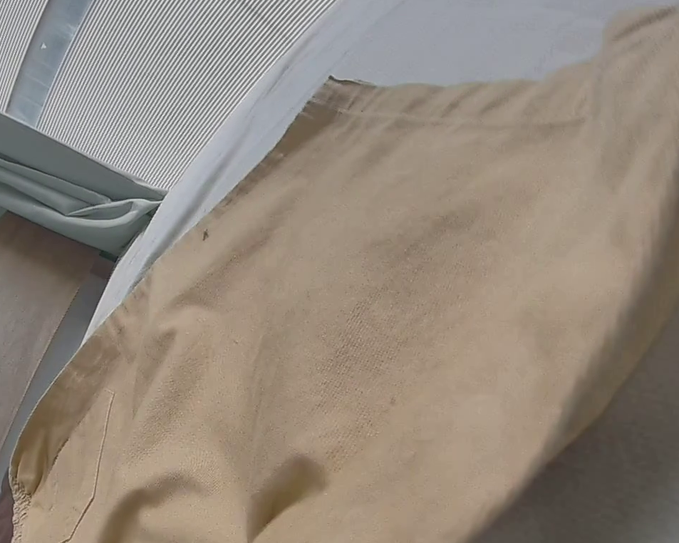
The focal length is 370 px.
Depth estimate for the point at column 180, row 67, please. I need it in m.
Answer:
0.987 metres
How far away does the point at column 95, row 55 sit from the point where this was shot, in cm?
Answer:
91.6 centimetres
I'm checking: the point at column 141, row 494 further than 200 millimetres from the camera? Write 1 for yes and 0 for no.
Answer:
0
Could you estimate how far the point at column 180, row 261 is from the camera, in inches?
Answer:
8.7 inches
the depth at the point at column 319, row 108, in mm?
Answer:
215 millimetres
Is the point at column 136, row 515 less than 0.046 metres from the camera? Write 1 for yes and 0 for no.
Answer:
0
